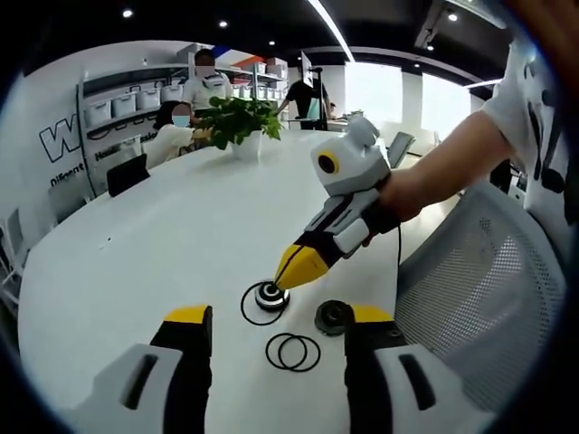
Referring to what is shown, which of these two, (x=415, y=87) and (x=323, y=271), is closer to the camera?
(x=323, y=271)

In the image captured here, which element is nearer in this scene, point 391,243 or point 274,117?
point 391,243

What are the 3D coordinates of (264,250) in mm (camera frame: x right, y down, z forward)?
(-36, 49, 309)

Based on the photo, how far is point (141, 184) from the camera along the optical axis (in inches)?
25.67

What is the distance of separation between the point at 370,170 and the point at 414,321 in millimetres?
198

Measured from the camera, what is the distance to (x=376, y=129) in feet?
0.569

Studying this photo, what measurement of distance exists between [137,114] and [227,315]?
7.287 feet

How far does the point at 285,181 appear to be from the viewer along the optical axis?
563 mm

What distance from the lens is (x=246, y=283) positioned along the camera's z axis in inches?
9.86

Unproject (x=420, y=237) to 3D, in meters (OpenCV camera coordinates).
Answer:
(1.246, 0.160, 1.467)

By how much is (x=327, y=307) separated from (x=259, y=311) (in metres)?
0.083

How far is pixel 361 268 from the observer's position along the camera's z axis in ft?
0.872

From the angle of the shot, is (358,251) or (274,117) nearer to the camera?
(358,251)

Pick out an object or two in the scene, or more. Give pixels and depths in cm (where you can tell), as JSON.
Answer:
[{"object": "mesh chair", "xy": [479, 298]}, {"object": "small metal wheel", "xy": [271, 294], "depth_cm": 21.3}, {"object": "thin black rubber ring", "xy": [260, 312]}]

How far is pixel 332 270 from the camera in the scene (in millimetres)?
266

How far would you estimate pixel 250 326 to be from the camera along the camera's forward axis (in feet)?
0.639

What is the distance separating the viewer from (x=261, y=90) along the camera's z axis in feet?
9.723

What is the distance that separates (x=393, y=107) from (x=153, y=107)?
4.960m
